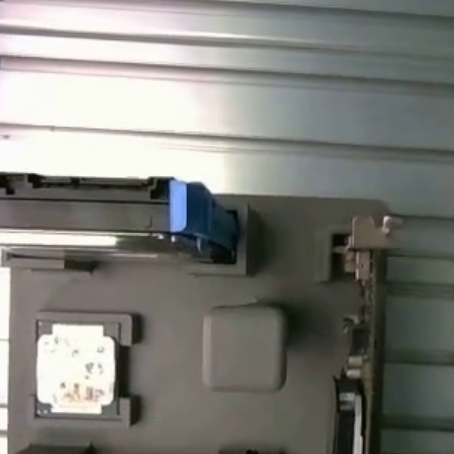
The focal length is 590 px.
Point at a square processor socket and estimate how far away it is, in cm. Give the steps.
Location: (81, 348)
Opposite edges: (83, 314), (83, 423)
Size in pixels = 423 - 314 = 109 px
True size ≈ 6.1 cm
Depth = focal length * true size / size in pixels = 590 * 6.1 / 109 = 33.0 cm
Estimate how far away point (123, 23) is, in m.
0.344
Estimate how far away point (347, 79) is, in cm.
34.4
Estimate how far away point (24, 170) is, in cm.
34.4
